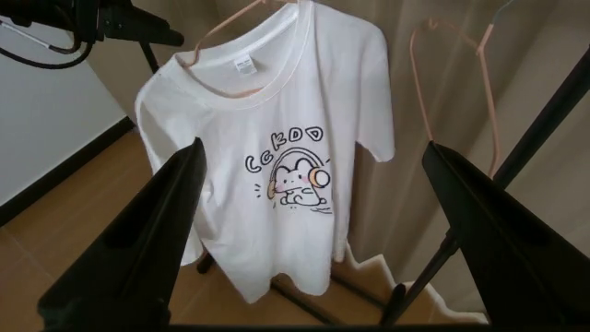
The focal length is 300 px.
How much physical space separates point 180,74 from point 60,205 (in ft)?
4.909

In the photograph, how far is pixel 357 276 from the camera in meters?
1.207

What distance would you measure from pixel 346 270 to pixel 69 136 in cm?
151.1

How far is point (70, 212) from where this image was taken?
1445 mm

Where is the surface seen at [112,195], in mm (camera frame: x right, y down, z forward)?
(-912, 149, 1499)

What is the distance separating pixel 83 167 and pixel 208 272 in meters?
1.001

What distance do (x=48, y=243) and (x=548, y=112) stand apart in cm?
176.8

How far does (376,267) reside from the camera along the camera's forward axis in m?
1.224

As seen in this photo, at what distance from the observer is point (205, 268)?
124.9 centimetres

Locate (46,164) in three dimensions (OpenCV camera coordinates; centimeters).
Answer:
(-123.1, -1.0, 147.6)

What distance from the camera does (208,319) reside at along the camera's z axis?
44.20 inches

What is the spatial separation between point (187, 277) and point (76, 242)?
0.565 m

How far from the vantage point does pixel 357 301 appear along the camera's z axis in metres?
1.144

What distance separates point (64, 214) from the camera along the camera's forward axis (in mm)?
1439

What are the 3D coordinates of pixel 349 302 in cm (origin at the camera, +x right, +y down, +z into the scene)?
(22.7, 52.5, 114.4)

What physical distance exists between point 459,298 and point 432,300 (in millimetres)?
102

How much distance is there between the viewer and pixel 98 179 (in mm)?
1574

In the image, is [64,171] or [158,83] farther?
[64,171]

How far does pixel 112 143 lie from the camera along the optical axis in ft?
5.675
